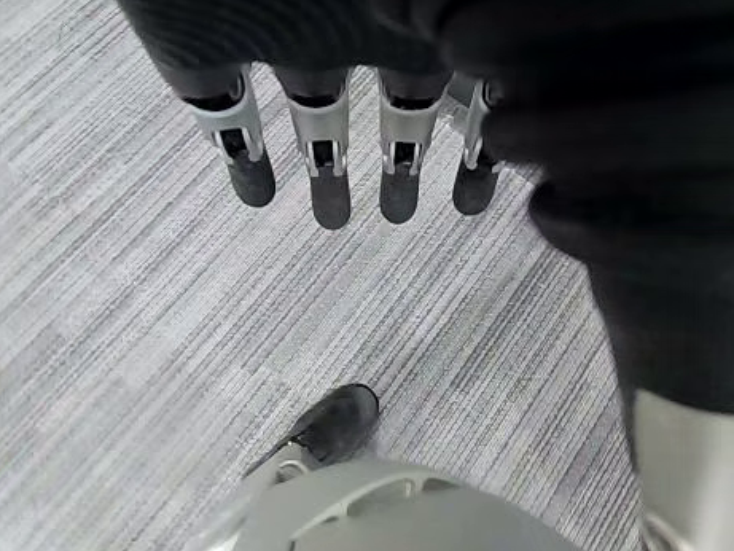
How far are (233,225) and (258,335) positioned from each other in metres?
0.138

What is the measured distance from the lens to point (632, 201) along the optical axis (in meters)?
0.067

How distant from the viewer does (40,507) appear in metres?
0.521

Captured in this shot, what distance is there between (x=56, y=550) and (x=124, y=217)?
0.366m

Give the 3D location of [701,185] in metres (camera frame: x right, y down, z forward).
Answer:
(0.041, -0.011, 0.061)

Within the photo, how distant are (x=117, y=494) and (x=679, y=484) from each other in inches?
22.83

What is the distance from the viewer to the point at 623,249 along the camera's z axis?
0.227 ft

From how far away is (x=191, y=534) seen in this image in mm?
528

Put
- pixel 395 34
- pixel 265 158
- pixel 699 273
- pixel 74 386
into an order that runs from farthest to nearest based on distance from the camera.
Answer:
pixel 74 386
pixel 265 158
pixel 395 34
pixel 699 273

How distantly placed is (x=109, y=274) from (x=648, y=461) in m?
0.604

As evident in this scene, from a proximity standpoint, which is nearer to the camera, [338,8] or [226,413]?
[338,8]

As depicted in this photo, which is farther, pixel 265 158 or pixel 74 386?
pixel 74 386

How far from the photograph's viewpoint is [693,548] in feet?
0.312

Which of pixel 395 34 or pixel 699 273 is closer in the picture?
pixel 699 273

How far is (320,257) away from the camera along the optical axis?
60.4cm

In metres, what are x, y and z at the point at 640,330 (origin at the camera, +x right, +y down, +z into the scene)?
(0.042, 0.008, 0.077)

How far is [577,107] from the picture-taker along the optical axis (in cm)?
6.4

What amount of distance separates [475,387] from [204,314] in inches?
12.90

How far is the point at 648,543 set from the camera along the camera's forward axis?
104 mm

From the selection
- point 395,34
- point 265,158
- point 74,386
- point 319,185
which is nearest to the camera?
point 395,34

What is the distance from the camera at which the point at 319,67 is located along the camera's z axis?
9.6 centimetres

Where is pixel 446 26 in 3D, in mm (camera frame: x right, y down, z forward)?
(11, -34, 68)

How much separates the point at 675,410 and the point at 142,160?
2.126ft
